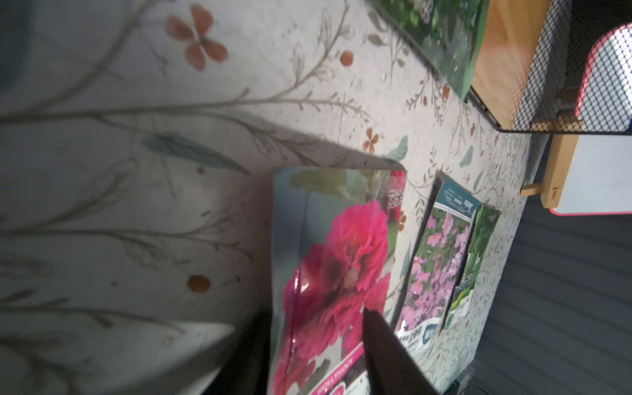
Operator: Gripper needs to face the pink hollyhock bag near column 319, row 284. What's the shift across and up/down? Use a full sentence.
Robot: The in-plane displacement between the gripper axis and the pink hollyhock bag near column 319, row 284 amounts to 0.2 centimeters right and 0.4 centimeters up.
Operator: In the approach direction, what's the distance between the fingertips and the pink hollyhock bag near column 319, row 284? Use a full sentence.
Robot: The fingertips would draw level with the pink hollyhock bag near column 319, row 284 after a forward move of 1.5 centimeters.
